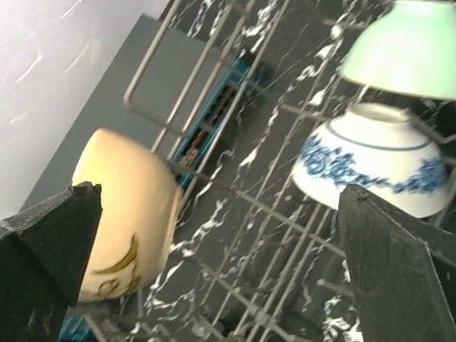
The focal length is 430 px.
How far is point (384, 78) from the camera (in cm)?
30.3
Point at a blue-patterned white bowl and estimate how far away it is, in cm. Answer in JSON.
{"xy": [367, 149], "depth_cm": 29.0}
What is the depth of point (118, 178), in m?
0.259
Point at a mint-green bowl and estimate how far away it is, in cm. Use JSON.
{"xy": [419, 56], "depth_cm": 29.6}
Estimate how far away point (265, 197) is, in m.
0.490
